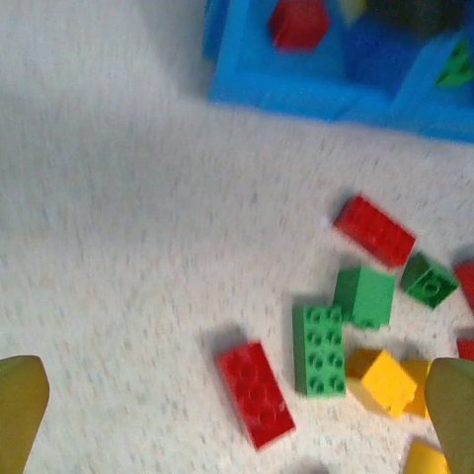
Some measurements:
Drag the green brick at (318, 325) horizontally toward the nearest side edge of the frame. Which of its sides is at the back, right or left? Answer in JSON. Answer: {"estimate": "left"}
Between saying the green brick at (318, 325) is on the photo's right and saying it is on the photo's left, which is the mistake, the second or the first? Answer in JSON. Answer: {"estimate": "the second"}
